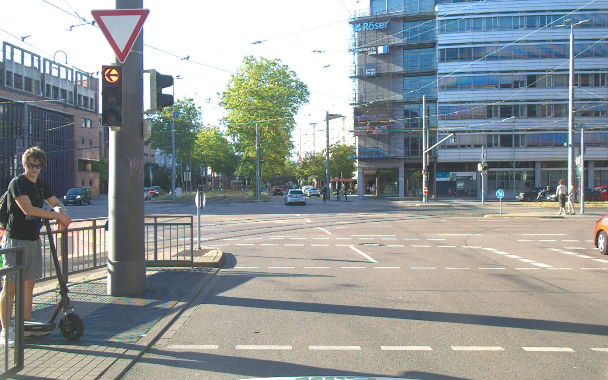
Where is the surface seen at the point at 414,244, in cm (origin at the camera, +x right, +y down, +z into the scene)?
(292, 153, 1407)

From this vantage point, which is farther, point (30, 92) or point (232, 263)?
point (30, 92)

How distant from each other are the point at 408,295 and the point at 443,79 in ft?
186

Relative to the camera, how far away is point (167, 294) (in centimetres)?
738

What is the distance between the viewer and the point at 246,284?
27.2ft

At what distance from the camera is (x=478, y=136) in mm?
59833

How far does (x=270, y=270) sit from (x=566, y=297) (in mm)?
5011

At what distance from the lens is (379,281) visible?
28.3ft

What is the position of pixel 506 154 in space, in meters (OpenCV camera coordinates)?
(22.91, -3.61, 59.41)

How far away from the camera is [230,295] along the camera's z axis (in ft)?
24.5

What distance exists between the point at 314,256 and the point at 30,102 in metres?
73.4

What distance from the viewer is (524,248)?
13.5m

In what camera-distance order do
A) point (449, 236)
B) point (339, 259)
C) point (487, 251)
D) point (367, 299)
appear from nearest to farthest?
point (367, 299) → point (339, 259) → point (487, 251) → point (449, 236)

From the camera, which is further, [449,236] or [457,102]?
[457,102]

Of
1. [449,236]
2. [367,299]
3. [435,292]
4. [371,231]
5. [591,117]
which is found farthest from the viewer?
[591,117]

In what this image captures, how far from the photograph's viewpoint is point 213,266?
394 inches

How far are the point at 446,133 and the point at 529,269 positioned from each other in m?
52.2

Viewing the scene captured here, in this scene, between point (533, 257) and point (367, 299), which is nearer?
point (367, 299)

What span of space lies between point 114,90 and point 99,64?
477 mm

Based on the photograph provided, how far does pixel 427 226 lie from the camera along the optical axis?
20.3 meters

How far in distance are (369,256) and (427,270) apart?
88.7 inches

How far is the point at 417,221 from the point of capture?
22880mm

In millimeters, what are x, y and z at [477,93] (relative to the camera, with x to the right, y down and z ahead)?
(19741, -10373, 59800)
